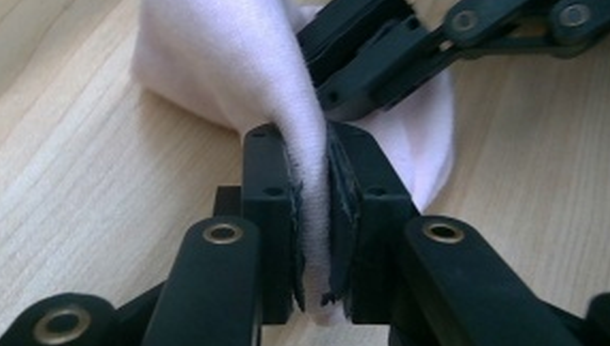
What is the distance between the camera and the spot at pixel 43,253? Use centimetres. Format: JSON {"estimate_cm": 11.6}
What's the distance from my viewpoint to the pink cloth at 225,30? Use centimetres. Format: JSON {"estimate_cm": 8.4}
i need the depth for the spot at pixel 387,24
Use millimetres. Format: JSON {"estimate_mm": 126}
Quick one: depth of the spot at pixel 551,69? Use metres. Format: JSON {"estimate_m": 0.194}
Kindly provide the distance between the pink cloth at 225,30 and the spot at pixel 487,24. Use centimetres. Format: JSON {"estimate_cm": 6.6}
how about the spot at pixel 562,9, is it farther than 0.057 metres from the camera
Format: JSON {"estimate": true}
